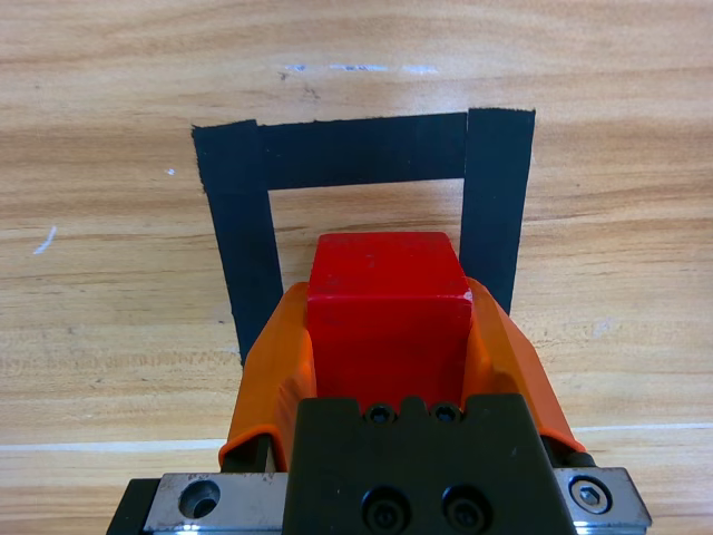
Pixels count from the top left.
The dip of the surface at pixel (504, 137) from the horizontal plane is 0 deg.
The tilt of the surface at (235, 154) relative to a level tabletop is 0 deg.
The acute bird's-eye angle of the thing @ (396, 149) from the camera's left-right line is 4 deg.
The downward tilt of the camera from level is 64 deg.
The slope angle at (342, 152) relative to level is 0 deg.
